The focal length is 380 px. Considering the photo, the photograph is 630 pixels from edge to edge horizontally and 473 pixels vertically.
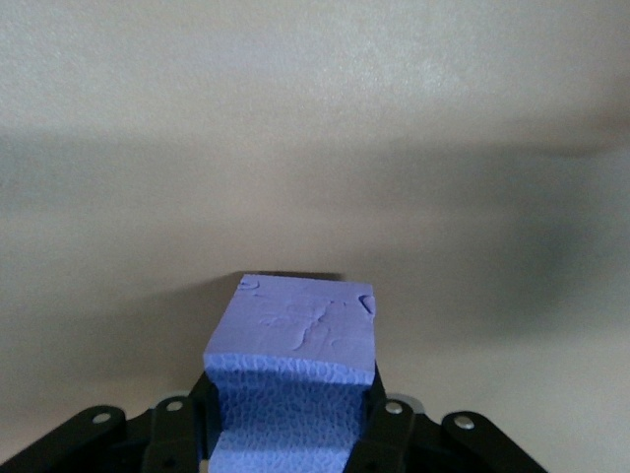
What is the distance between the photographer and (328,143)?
17.6 cm

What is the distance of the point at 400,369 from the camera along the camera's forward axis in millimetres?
223

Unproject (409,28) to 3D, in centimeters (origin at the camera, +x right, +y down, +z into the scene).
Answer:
(4.0, -9.4, 16.7)

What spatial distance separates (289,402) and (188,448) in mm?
44

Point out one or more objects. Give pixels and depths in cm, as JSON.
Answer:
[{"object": "purple cube", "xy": [294, 369], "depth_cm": 12.3}]

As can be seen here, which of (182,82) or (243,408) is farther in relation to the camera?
(182,82)

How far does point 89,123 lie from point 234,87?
0.061 meters

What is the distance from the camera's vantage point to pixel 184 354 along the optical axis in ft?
0.636

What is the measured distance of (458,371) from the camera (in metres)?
0.232

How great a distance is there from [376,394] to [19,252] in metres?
0.161

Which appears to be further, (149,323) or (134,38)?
(149,323)

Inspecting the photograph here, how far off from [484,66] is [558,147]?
0.062 m

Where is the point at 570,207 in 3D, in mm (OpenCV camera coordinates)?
(141, -19, 211)

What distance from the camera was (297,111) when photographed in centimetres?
16.9

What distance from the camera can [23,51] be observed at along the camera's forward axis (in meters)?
0.144

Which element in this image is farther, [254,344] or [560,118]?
[560,118]

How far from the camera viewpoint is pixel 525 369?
0.242 meters

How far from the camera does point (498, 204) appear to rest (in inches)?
7.96
